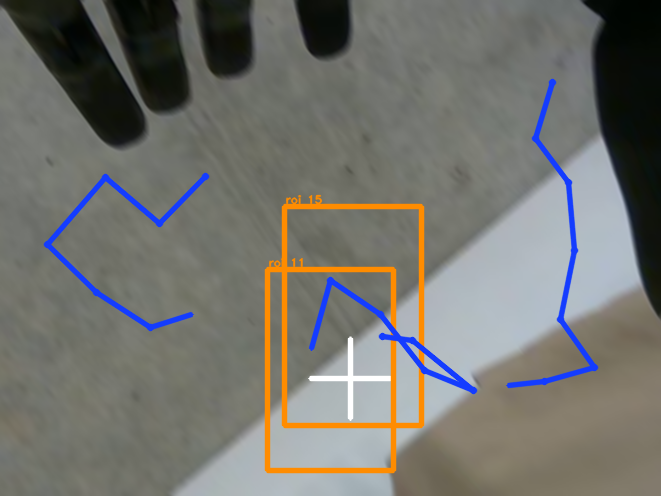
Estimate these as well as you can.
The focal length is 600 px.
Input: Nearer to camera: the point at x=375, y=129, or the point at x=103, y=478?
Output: The point at x=103, y=478.
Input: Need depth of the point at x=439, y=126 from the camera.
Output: Somewhere near 679 mm.
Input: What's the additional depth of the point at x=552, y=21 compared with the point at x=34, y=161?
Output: by 200 mm
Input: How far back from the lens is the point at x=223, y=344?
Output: Approximately 596 mm.
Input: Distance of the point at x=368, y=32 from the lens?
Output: I'd estimate 645 mm.
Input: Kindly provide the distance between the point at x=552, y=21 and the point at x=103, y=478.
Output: I get 718 mm.
